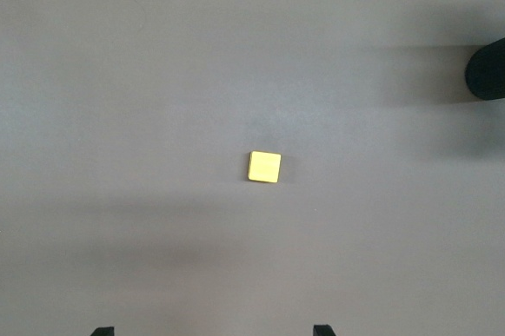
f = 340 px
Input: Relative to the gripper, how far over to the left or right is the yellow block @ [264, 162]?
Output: Something like 6.3 centimeters to the right.
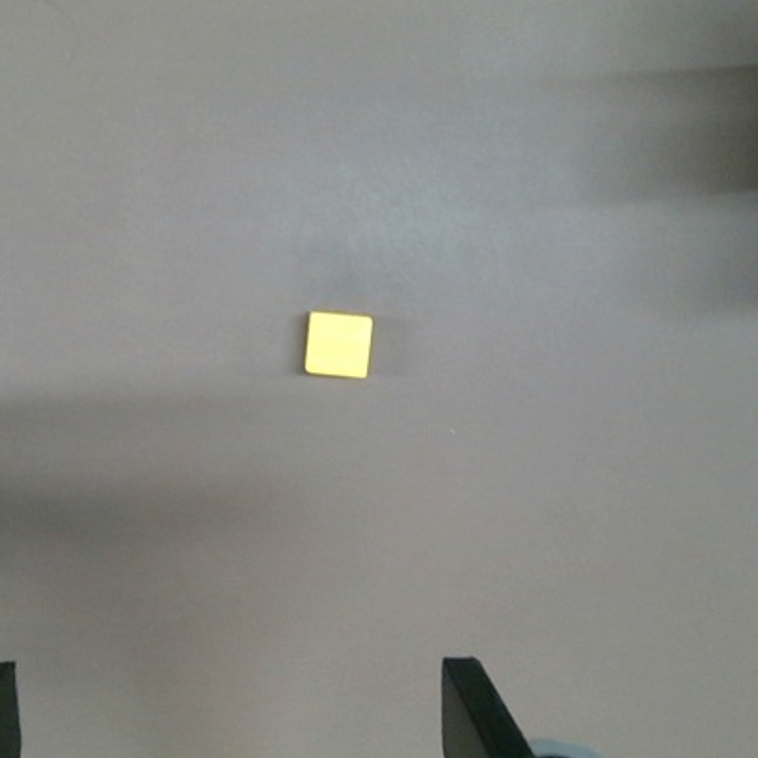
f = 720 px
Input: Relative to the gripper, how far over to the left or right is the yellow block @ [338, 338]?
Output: Something like 6.3 centimeters to the right.
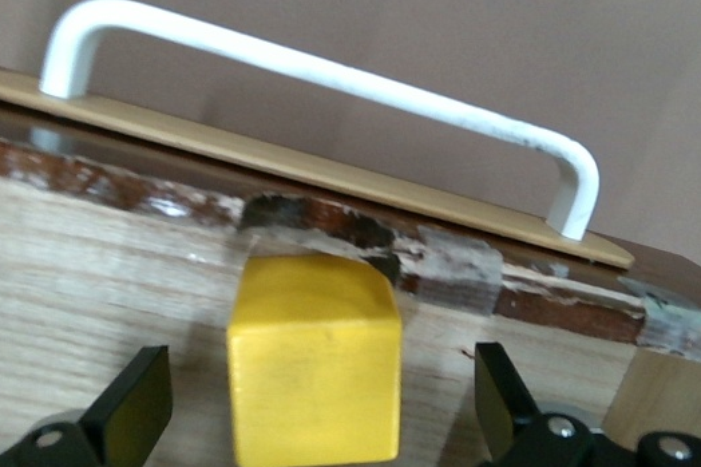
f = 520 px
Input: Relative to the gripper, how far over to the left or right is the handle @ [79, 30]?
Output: Something like 6.3 centimeters to the left.
